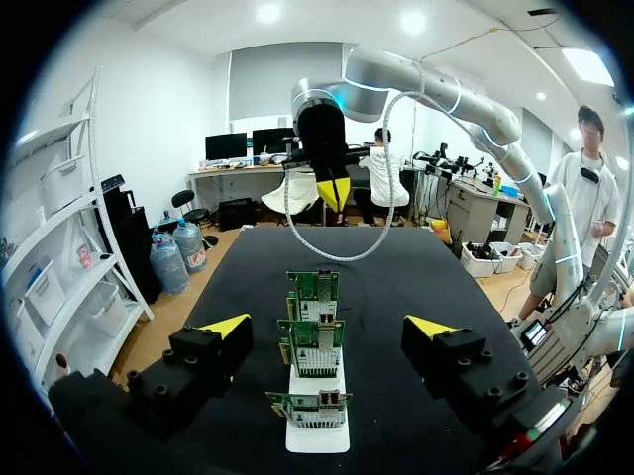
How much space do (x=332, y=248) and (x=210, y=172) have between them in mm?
2323

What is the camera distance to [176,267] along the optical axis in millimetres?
1302

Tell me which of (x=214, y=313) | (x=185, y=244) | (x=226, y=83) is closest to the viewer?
(x=214, y=313)

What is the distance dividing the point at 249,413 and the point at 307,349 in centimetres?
14.8

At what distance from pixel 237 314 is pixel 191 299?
4.363ft

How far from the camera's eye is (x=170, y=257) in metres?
1.246

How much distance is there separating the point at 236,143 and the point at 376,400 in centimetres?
306.2

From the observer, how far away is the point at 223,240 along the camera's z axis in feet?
7.153

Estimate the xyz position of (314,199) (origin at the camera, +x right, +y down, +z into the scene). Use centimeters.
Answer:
(-11.9, -41.6, 200.6)

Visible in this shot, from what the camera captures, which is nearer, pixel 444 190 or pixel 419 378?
pixel 419 378

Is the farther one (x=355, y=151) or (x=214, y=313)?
(x=214, y=313)

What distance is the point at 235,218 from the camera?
2.469 meters

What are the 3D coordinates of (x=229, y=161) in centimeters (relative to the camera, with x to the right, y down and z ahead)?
(-133.0, -109.6, 247.8)

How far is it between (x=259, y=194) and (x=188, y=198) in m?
1.207

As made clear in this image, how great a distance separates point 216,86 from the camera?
2.233m

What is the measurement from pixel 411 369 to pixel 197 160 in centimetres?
315.2

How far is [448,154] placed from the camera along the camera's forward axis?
2.549 meters

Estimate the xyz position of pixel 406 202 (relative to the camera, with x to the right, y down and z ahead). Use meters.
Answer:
(0.844, -0.419, 2.066)

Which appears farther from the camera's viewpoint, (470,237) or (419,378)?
(470,237)

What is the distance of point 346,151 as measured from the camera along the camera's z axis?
297 millimetres

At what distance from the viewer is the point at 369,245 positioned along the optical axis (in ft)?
2.003

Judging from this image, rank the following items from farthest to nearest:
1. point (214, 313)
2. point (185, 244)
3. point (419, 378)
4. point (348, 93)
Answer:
point (185, 244)
point (214, 313)
point (348, 93)
point (419, 378)

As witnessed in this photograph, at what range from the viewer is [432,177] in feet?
7.369
